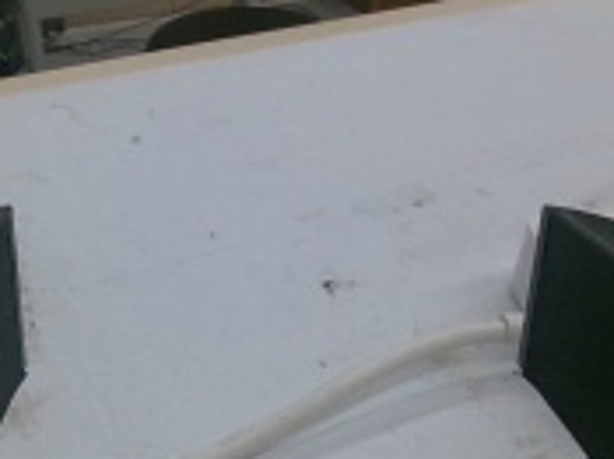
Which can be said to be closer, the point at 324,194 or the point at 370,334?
the point at 370,334

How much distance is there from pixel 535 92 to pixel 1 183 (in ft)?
0.989

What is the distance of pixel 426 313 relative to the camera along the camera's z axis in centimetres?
28.5

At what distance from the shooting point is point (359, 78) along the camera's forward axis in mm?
472

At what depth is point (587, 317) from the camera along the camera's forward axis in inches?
4.04

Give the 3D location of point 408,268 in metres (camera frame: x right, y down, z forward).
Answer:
(0.039, 0.015, 0.308)

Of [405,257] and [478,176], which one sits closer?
[405,257]

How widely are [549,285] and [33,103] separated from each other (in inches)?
14.91

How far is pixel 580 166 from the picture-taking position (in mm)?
387

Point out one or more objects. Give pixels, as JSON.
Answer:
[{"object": "cable", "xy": [236, 450]}]

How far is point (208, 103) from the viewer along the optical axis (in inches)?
17.20

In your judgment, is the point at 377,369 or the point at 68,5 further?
the point at 68,5

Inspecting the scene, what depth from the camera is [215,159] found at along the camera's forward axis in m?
0.380

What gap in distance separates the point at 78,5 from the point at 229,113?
1.589 meters

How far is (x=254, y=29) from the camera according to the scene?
1.219m

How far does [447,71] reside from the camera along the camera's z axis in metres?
0.485

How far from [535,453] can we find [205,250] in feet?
0.483

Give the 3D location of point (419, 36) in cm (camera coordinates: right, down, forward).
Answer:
(7.5, -13.1, 53.7)
